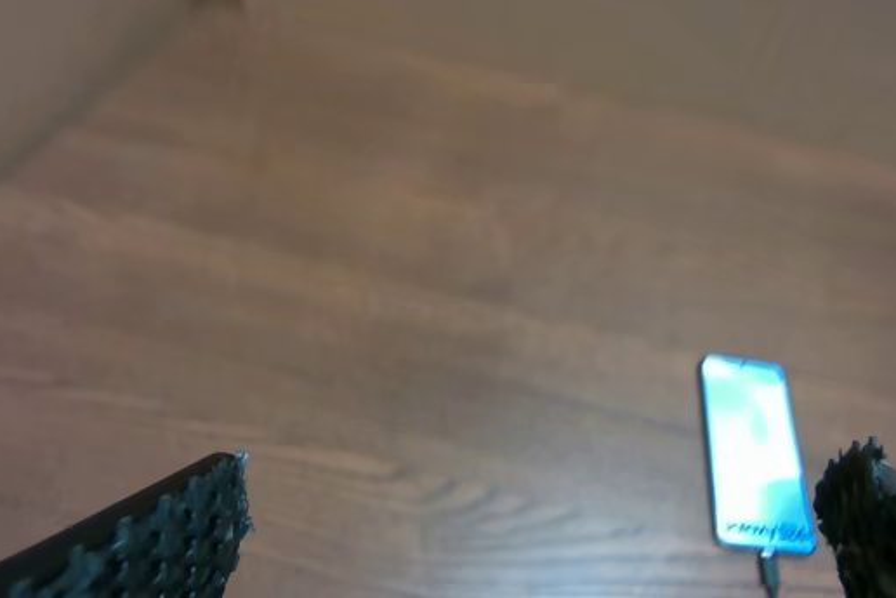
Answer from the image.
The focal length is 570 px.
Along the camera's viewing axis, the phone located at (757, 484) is 17.3 in out.
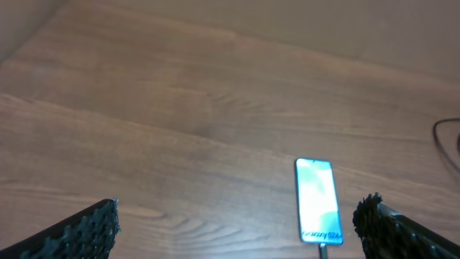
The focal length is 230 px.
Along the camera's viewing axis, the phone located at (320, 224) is 16.4 in out.
